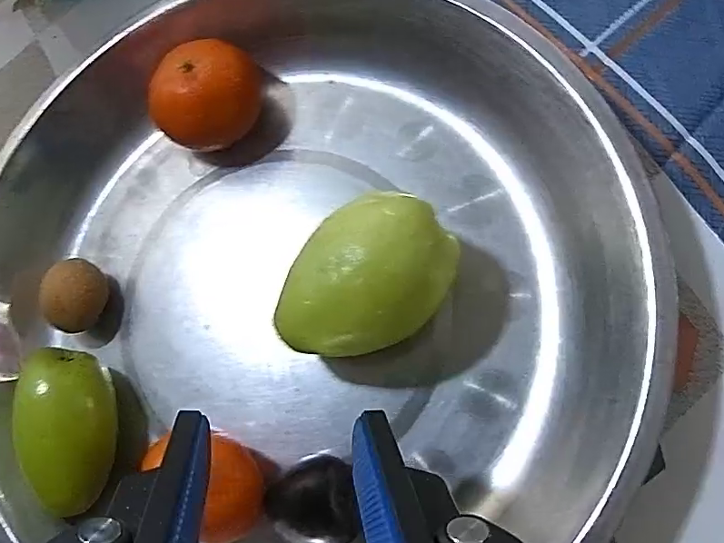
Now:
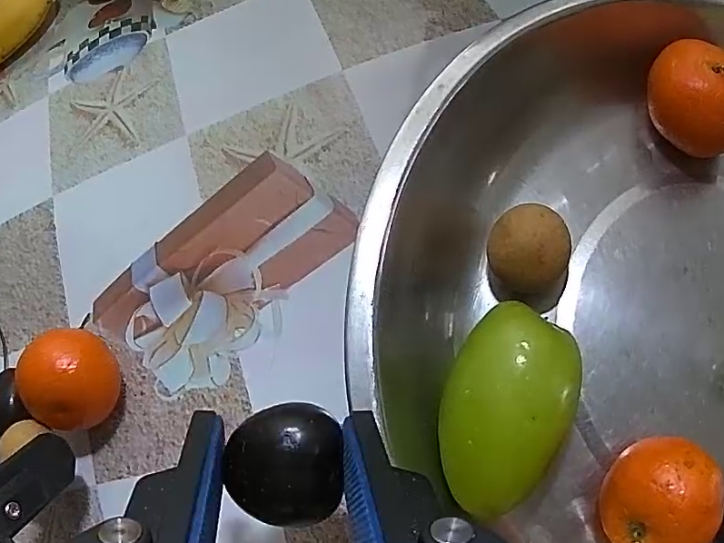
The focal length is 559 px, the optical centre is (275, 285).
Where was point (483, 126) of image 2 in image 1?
[27, 211]
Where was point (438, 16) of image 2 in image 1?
hidden
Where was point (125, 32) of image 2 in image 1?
out of view
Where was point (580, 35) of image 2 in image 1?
[88, 96]
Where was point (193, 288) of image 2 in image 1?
out of view
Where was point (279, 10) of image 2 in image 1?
out of view
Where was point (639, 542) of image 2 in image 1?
hidden
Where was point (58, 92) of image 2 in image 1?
out of view
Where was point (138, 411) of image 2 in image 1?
out of view
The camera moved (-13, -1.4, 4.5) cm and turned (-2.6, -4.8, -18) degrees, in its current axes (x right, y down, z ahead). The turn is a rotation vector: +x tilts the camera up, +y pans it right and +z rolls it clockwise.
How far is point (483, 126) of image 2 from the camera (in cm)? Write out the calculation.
Same point in image 1: (27, 211)
Lens distortion: too large to triangulate
Estimated depth: about 16.1 cm
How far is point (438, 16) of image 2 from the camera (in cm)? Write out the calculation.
Same point in image 1: hidden, so can't triangulate
Estimated depth: about 19.7 cm
